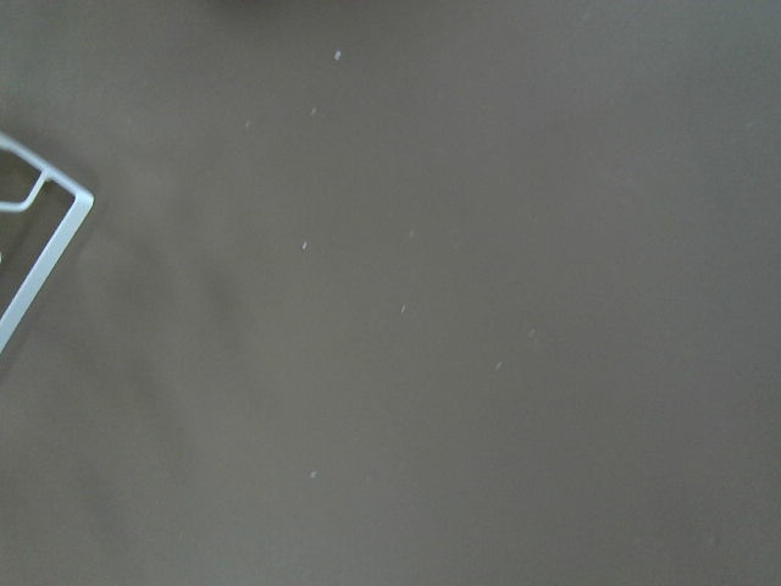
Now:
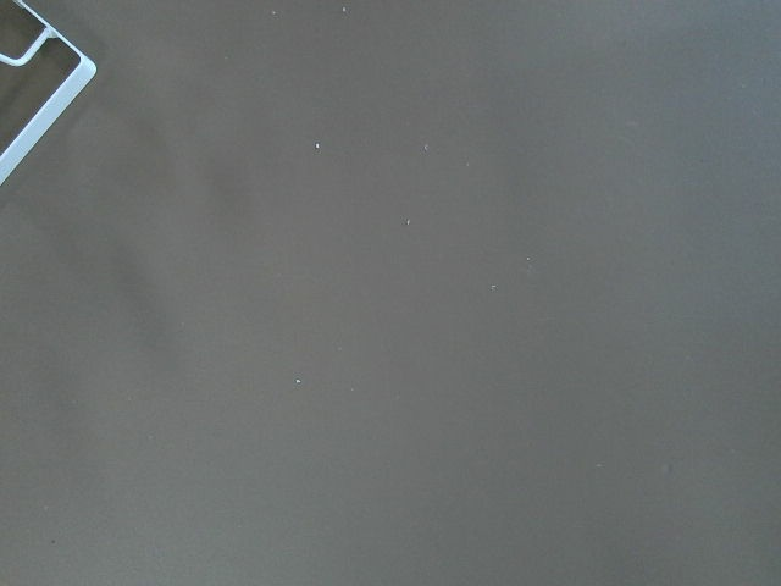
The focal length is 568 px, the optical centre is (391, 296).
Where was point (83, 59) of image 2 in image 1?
[79, 194]
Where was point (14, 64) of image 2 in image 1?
[17, 209]
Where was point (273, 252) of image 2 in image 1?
[275, 354]
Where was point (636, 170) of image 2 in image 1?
[637, 225]
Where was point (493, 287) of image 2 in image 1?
[498, 365]
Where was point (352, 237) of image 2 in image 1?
[349, 330]
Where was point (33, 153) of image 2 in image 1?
[47, 286]
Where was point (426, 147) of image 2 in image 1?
[412, 231]
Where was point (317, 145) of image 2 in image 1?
[305, 243]
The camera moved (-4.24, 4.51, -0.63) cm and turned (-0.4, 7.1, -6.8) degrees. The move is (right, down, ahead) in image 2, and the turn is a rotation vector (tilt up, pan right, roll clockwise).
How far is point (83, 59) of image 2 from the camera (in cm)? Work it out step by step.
Same point in image 1: (79, 194)
Lens distortion: small
Without the rotation = (79, 194) rotated by (0.4, -7.1, 6.8) degrees = (-4, 138)
Disparity in x = -4 - 83 = -87 px
Pixels from centre = -4 - 391 = -395 px
Depth = (focal length × move right - pixels from centre × move ahead) / disparity = (568 × (-4.24) - (-395) × (-0.63)) / (-87) = (-2408.32 - 248.85) / (-87) = -2657.17 / (-87) = 30.5 cm
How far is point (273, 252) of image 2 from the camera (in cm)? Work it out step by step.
Same point in image 1: (275, 354)
Lens distortion: small
Without the rotation = (275, 354) rotated by (0.4, -7.1, 6.8) degrees = (194, 333)
Disparity in y = 333 - 252 = 81 px
Pixels from centre = 333 - 296 = 37 px
Depth = (focal length × move down - pixels from centre × move ahead) / disparity = (568 × 4.51 - 37 × (-0.63)) / 81 = (2561.68 - (-23.31)) / 81 = 2584.99 / 81 = 31.9 cm
